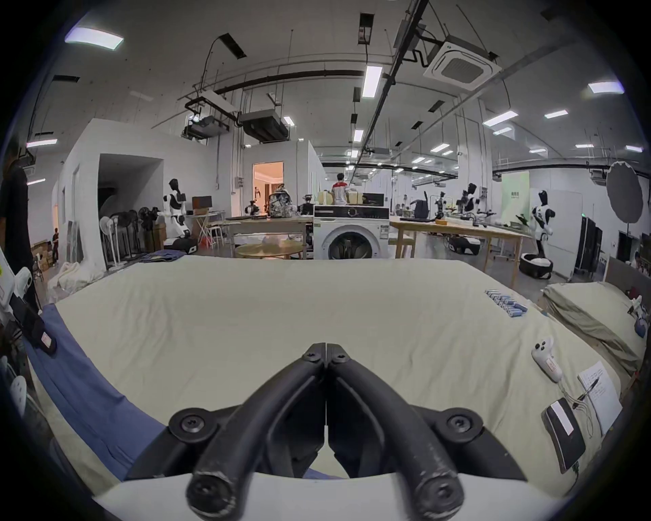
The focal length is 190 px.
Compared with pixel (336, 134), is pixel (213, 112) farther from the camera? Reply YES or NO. NO
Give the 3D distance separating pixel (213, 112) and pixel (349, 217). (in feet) 19.3
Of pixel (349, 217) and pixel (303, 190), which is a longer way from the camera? pixel (303, 190)
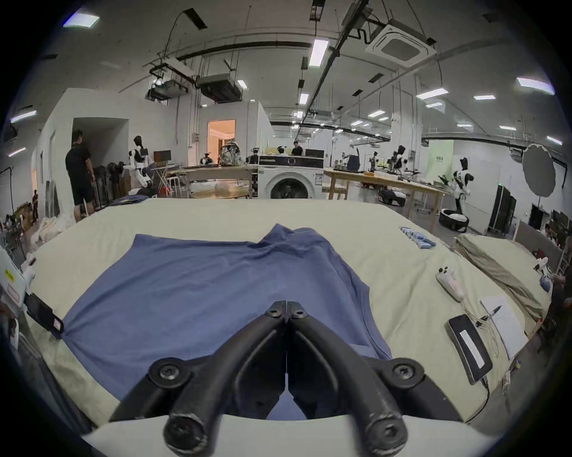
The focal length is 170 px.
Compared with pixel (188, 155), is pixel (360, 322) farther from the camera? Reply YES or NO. NO
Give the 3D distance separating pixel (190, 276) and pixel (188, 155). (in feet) 20.9
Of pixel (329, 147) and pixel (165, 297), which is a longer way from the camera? pixel (329, 147)
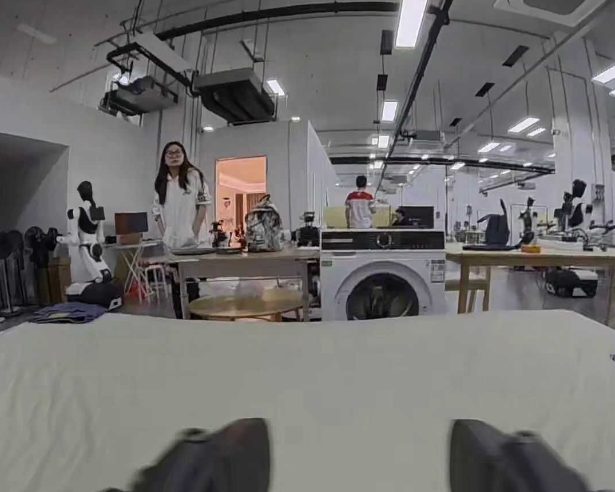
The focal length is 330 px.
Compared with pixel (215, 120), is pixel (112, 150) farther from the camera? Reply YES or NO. NO
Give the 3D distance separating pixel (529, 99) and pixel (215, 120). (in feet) 24.9
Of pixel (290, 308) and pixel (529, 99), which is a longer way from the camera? pixel (529, 99)
